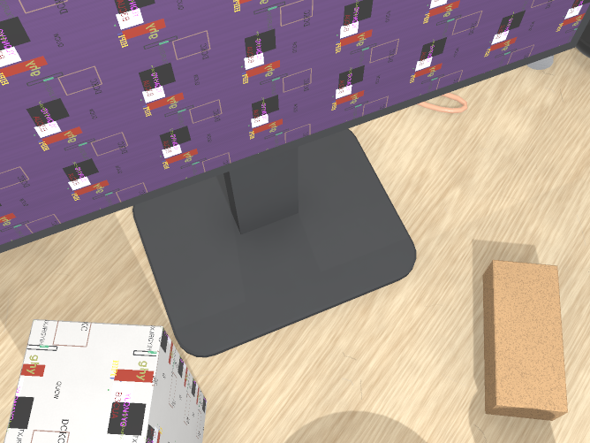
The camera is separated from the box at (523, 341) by 53.5 cm.
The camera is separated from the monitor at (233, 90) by 41.0 cm.
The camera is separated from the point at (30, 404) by 35.6 cm.
